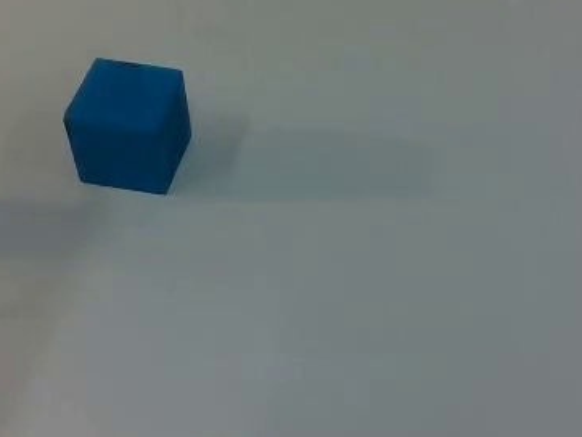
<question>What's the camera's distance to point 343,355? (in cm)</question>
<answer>about 46.0 centimetres</answer>
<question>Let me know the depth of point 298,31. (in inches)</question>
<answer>about 24.6 inches</answer>
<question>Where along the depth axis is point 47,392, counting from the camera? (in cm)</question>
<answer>about 45.2 centimetres</answer>
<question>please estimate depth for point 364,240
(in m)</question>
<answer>about 0.508 metres</answer>
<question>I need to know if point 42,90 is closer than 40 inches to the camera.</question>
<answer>yes</answer>
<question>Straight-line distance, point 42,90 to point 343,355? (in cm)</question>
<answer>about 26.1 centimetres</answer>
